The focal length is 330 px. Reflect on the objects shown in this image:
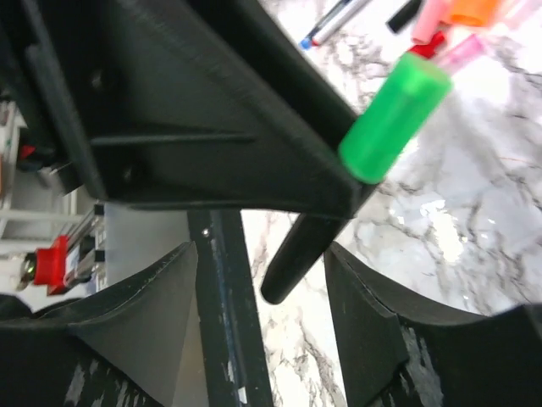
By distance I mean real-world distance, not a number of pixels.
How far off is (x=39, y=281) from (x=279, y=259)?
1080 mm

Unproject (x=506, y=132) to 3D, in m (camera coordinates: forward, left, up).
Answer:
(0.213, -0.151, 0.047)

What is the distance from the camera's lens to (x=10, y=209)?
2.38 metres

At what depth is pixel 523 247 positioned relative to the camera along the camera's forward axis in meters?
0.20

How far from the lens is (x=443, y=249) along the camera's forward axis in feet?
0.77

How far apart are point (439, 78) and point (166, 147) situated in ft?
0.25

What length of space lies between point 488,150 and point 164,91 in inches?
8.60

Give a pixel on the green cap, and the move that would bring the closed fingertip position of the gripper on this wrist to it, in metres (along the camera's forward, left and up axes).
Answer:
[394,119], offset (-0.064, -0.037, 0.042)

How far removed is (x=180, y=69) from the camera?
7.8 cm

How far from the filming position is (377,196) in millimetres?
277

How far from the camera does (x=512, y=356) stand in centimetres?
3.8

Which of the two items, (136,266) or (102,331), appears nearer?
(102,331)

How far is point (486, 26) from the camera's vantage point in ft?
0.75

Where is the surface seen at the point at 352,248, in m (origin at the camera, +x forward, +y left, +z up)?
(0.289, -0.069, -0.037)

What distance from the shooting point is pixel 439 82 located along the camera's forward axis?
8.0 centimetres

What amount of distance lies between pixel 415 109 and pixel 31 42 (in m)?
0.10

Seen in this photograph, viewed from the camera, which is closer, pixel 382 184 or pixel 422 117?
pixel 422 117

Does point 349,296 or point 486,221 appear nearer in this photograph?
point 349,296
